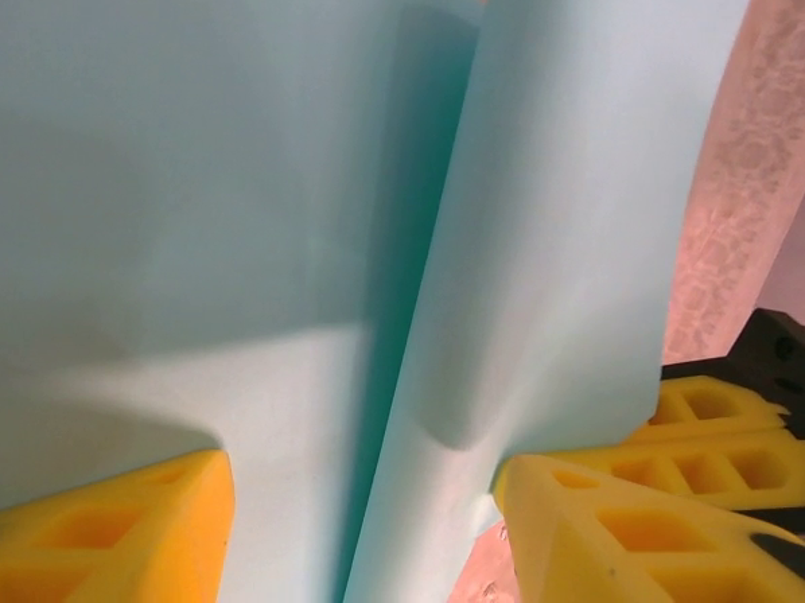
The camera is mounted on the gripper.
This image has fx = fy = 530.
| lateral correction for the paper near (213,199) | left: 22 millimeters |
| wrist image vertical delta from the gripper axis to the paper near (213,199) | up: 51 millimeters |
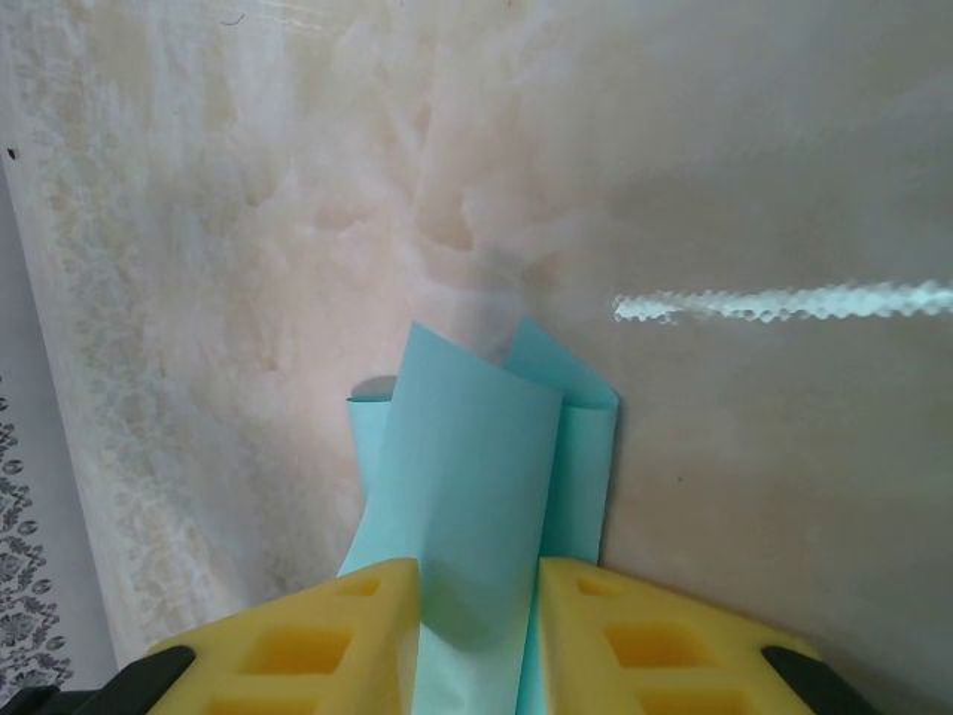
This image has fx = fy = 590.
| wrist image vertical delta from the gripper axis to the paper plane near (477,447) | up: 24 millimeters |
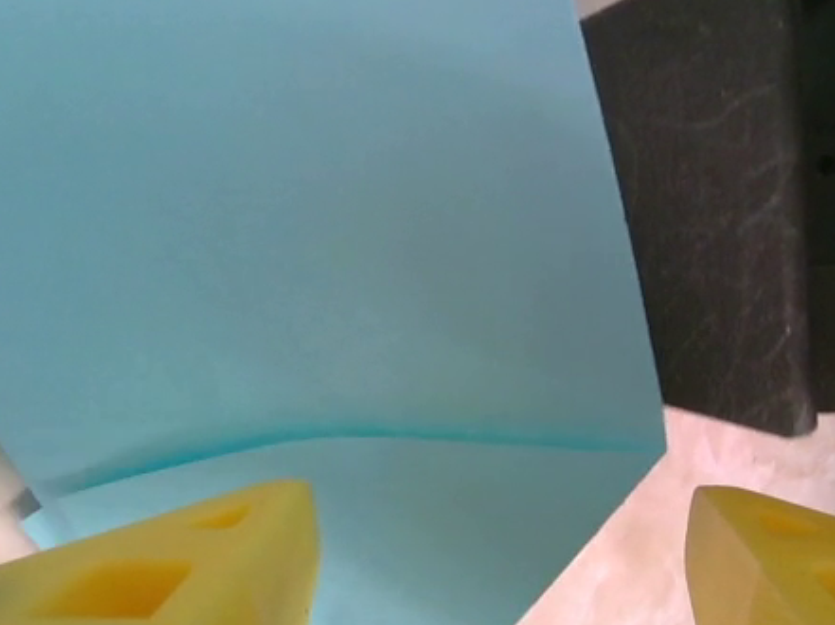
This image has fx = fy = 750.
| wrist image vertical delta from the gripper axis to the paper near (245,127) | up: 34 millimeters |
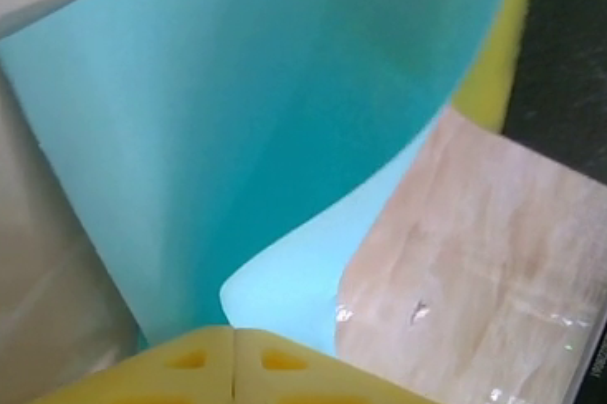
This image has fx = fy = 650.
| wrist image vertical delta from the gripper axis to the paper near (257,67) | up: 37 millimeters |
